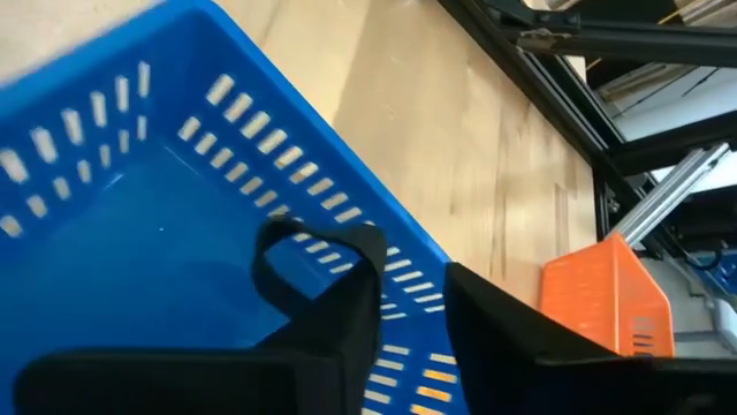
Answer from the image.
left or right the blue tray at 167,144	Left.
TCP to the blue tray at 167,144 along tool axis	7.6 centimeters.
